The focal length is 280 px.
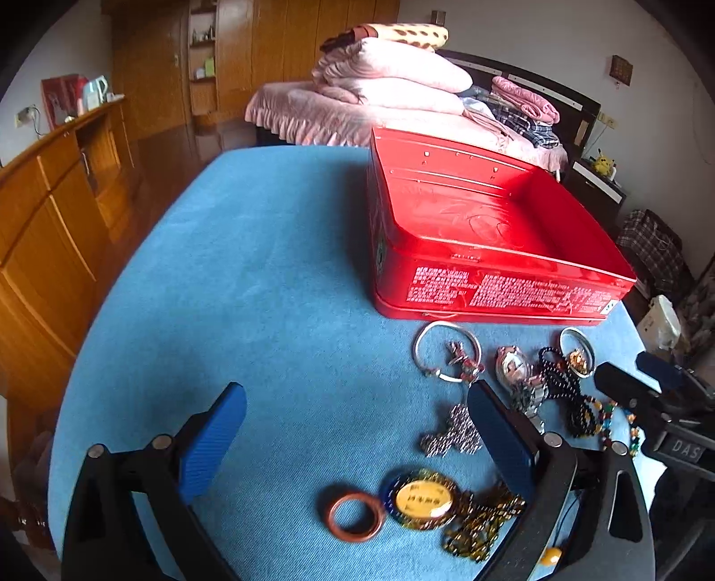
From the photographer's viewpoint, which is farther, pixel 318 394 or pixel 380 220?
pixel 380 220

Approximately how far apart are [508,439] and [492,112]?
1.989 m

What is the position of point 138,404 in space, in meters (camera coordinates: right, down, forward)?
(-0.137, 0.063, 0.122)

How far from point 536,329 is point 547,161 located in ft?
6.447

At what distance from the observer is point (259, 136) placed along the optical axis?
181.0 centimetres

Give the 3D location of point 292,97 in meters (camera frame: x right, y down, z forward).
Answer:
(-0.353, -1.131, 1.157)

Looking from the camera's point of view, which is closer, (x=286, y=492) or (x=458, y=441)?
(x=286, y=492)

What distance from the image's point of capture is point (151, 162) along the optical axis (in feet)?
5.448

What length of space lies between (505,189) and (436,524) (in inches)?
15.60

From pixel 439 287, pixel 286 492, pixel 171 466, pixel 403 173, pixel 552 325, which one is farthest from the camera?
pixel 403 173

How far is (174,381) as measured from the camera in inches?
5.41

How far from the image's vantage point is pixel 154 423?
0.118 meters

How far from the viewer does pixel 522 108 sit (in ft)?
3.661

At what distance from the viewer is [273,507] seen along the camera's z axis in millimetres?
103

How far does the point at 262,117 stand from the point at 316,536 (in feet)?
6.961

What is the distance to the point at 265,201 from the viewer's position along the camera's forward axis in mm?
265

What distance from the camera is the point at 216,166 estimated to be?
0.326 m
